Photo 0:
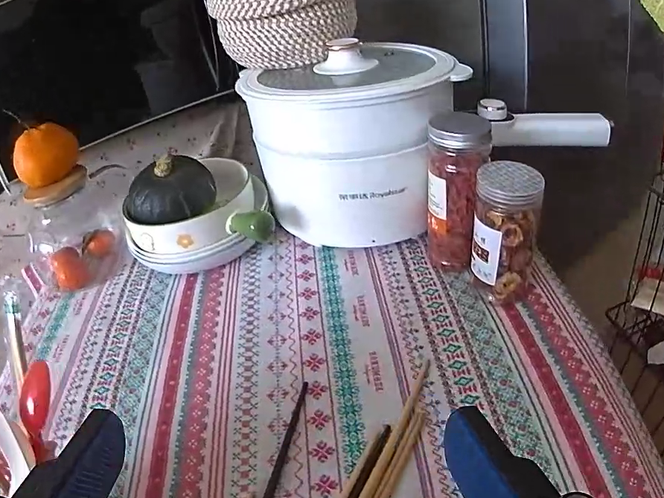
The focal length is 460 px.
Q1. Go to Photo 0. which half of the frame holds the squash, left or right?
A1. left

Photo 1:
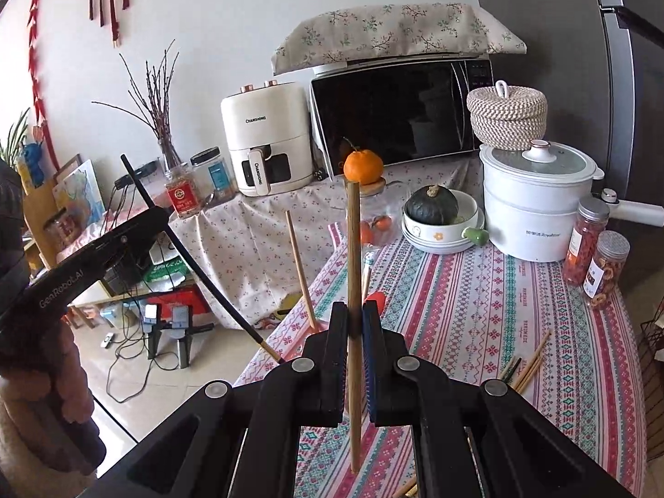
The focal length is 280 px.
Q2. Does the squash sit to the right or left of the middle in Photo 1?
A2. right

